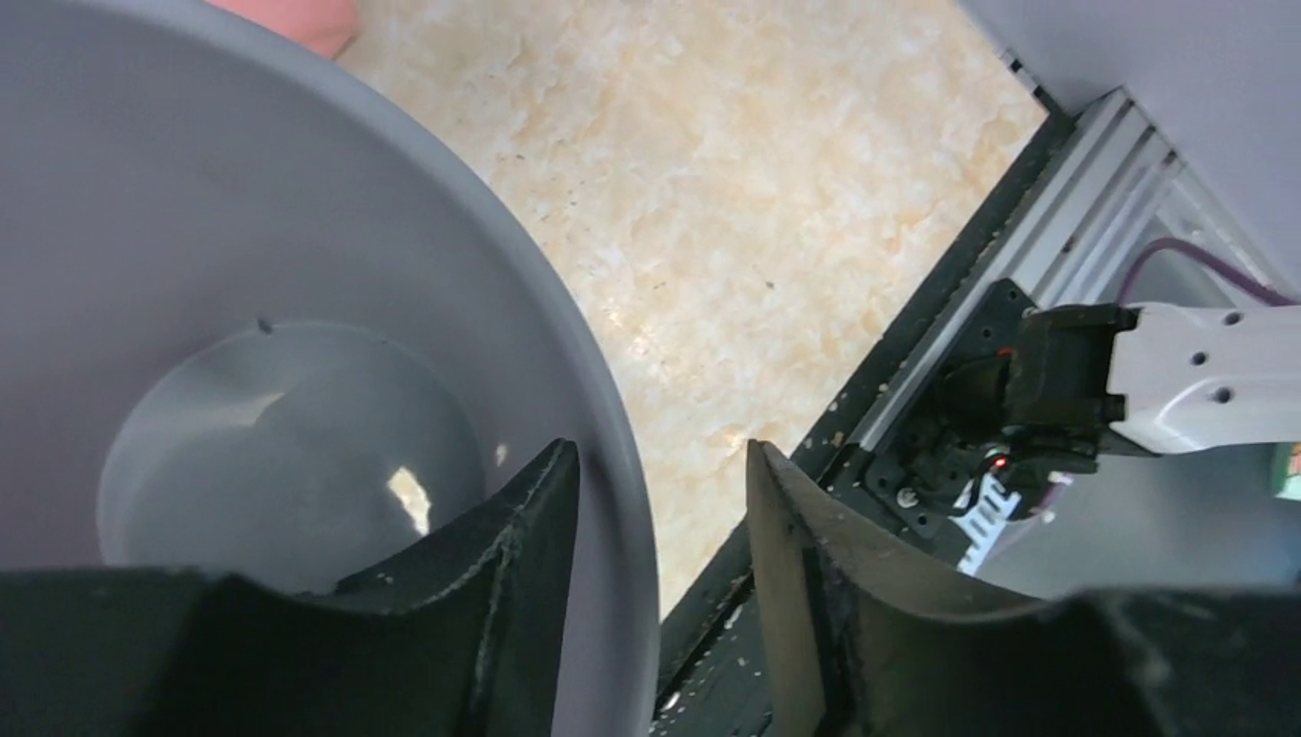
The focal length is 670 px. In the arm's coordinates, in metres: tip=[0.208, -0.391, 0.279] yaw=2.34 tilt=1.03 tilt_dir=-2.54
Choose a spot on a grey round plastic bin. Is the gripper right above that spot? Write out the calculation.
Grey round plastic bin: at (250, 406)
Where the gripper would land: (542, 459)
Gap right in the picture: about -0.153 m
Gap up in the picture: about 0.026 m
Picture right, in the arm's axes = (cos(yaw), sin(yaw)) = (cos(2.34), sin(2.34)) = (-0.696, 0.718)
Picture up, in the arm's axes = (-sin(yaw), cos(yaw)) = (-0.718, -0.696)
Move = gap right * picture right + gap up * picture up = -0.153 * (-0.696, 0.718) + 0.026 * (-0.718, -0.696) = (0.088, -0.128) m
Goal = tip + move = (0.208, -0.391) + (0.088, -0.128) = (0.296, -0.519) m
Distance to move = sqrt(0.088^2 + (-0.128)^2) = 0.155 m
Lined up (within 0.02 m)? 0.155 >= 0.02, so no
